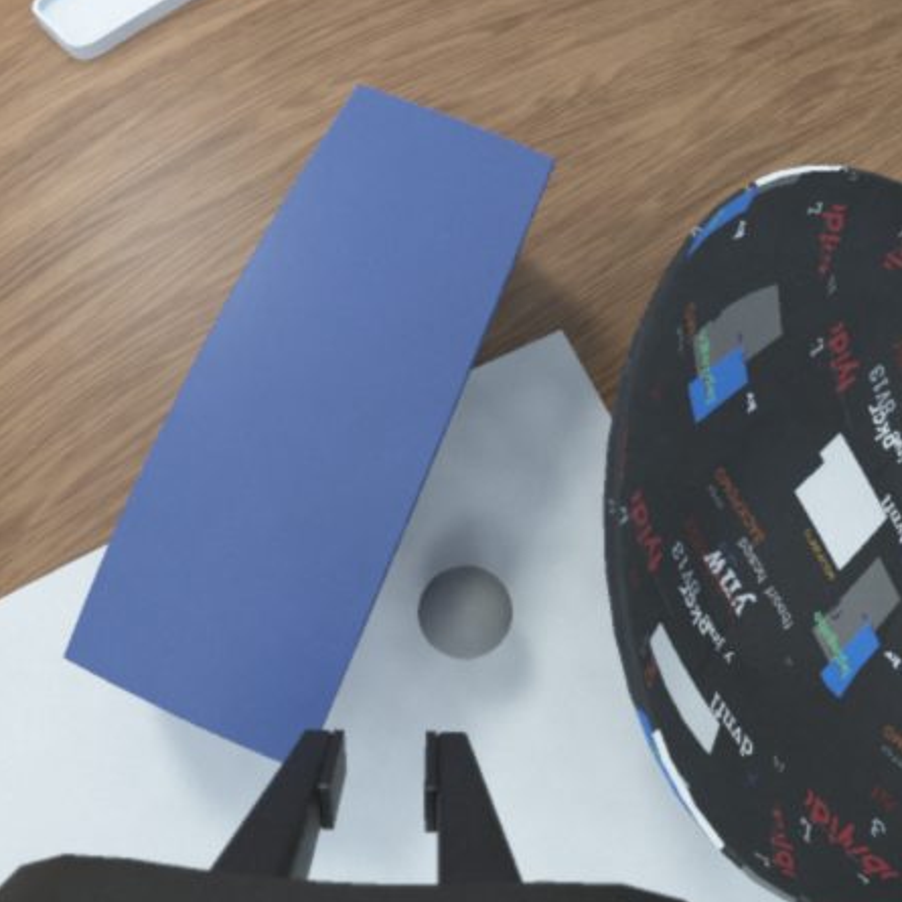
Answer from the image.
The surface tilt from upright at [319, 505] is 90°.
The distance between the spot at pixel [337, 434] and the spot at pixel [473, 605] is 6.8 centimeters.
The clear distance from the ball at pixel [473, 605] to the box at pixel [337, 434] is 1.5 centimeters.
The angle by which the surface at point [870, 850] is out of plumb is 34°.
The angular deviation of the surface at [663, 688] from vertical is 43°.
